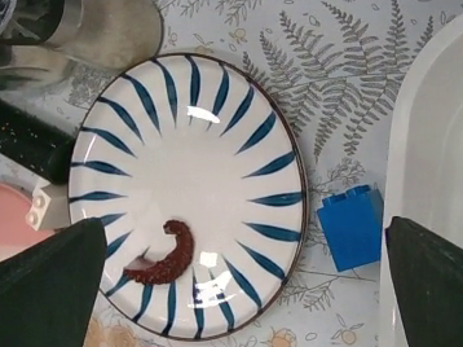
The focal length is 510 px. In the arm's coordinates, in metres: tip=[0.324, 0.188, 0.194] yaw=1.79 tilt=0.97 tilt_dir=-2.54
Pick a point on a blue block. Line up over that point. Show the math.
Blue block: at (351, 214)
Spot straight below the gripper: (383, 199)
Gap right in the picture: about -0.015 m
Gap up in the picture: about -0.009 m
Picture right, in the arm's axes = (cos(yaw), sin(yaw)) = (cos(1.79), sin(1.79)) = (-0.217, 0.976)
Picture up, in the arm's axes = (-sin(yaw), cos(yaw)) = (-0.976, -0.217)
Move = gap right * picture right + gap up * picture up = -0.015 * (-0.217, 0.976) + (-0.009) * (-0.976, -0.217) = (0.012, -0.013) m
New position = tip + move = (0.324, 0.188) + (0.012, -0.013) = (0.336, 0.175) m
Distance to move = sqrt(0.012^2 + (-0.013)^2) = 0.018 m
Lined up before moving (within 0.02 m)? 0.018 < 0.02, so yes
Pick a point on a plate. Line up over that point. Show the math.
Plate: at (185, 143)
Spot straight below the gripper: (383, 199)
Gap right in the picture: about -0.145 m
Gap up in the picture: about 0.034 m
Picture right, in the arm's axes = (cos(yaw), sin(yaw)) = (cos(1.79), sin(1.79)) = (-0.217, 0.976)
Picture up, in the arm's axes = (-sin(yaw), cos(yaw)) = (-0.976, -0.217)
Move = gap right * picture right + gap up * picture up = -0.145 * (-0.217, 0.976) + 0.034 * (-0.976, -0.217) = (-0.002, -0.149) m
New position = tip + move = (0.324, 0.188) + (-0.002, -0.149) = (0.322, 0.039) m
Distance to move = sqrt((-0.002)^2 + (-0.149)^2) = 0.149 m
Lined up before moving (within 0.02 m)? 0.149 >= 0.02, so no
